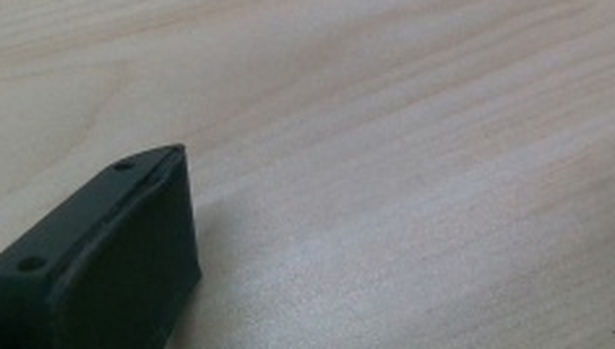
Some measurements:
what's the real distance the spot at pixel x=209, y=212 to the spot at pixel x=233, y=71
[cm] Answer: 3.2cm
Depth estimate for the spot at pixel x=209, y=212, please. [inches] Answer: 4.3in
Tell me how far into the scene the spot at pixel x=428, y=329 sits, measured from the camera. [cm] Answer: 9.6cm
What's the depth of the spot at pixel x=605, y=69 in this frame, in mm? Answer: 115mm
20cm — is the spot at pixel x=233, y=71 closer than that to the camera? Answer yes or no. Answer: yes
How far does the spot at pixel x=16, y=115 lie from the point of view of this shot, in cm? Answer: 12.3cm
